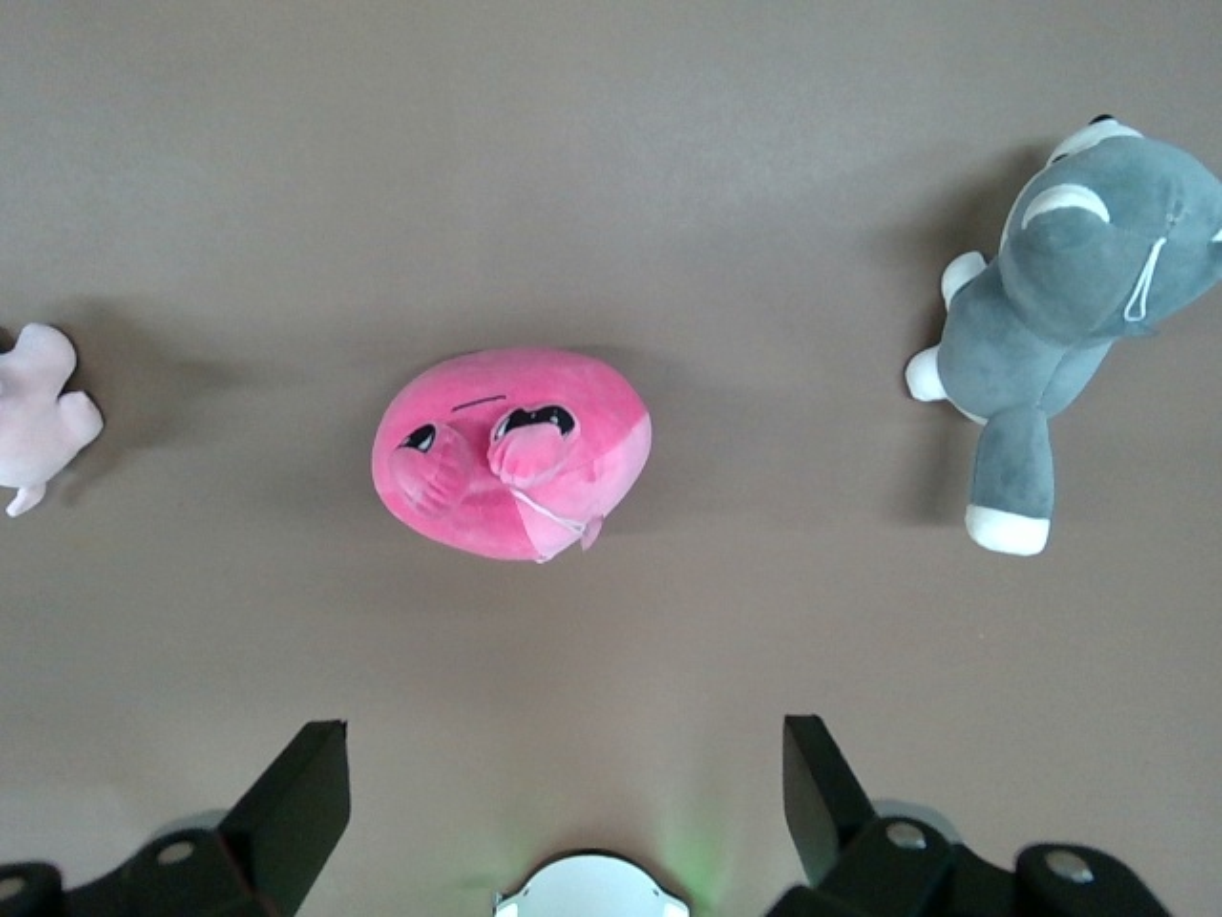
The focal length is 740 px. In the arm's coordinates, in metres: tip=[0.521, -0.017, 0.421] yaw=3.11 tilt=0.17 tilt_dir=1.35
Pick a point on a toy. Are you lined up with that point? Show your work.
Toy: at (506, 449)
Going straight down, the gripper lands at: (609, 414)
Offset right in the image ≈ -0.052 m
Offset up in the image ≈ -0.002 m
Image right, in the arm's axes = (cos(yaw), sin(yaw)) = (cos(3.11), sin(3.11)) = (-1.000, 0.032)
Image up, in the arm's axes = (-sin(yaw), cos(yaw)) = (-0.032, -1.000)
Move = offset right × image right + offset up × image up = -0.052 × (-1.000, 0.032) + (-0.002) × (-0.032, -1.000) = (0.052, 0.000) m
New position = tip + move = (0.521, -0.017) + (0.052, 0.000) = (0.573, -0.017) m
Length of the move = √(0.052² + 0.000²) = 0.052 m
Lined up (within 0.02 m)? 0.052 ≥ 0.02, so no
